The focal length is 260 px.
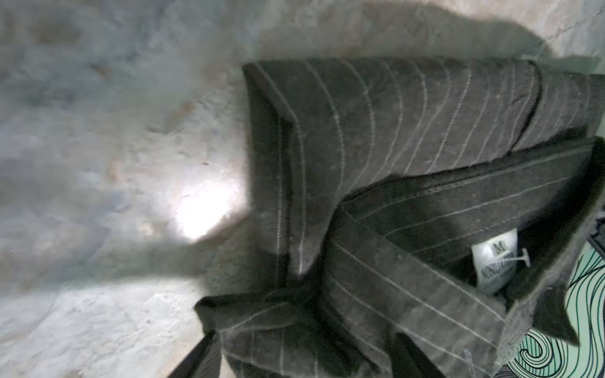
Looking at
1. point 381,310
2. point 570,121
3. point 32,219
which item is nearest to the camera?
point 32,219

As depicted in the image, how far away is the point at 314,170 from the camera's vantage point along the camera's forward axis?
0.080 metres

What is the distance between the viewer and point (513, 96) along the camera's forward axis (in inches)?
4.35

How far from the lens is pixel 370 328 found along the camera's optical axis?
0.318 feet

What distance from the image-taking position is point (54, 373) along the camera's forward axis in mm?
94

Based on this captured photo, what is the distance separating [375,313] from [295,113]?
0.241 ft

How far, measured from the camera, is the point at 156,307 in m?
0.102

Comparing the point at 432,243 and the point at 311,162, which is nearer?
the point at 311,162

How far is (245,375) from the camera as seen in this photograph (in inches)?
3.97

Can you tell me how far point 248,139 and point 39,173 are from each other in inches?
2.20

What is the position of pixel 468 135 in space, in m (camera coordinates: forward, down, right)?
(0.108, -0.021, 0.070)

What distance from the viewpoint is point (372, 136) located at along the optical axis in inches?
3.32

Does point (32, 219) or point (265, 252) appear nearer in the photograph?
point (32, 219)

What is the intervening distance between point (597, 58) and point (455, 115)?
177 mm

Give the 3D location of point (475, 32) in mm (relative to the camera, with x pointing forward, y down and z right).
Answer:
(117, -65, 77)

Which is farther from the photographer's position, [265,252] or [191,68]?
[265,252]

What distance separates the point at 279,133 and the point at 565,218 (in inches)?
7.26

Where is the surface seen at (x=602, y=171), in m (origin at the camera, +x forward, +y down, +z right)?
(0.156, -0.010, 0.183)

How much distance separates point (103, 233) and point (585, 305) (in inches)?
33.66

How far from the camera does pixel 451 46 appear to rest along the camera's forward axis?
11.4 centimetres

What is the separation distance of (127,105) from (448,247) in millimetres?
131

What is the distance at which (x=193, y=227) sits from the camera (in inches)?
3.76

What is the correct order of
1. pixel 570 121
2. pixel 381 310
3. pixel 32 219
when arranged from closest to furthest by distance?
pixel 32 219 < pixel 381 310 < pixel 570 121
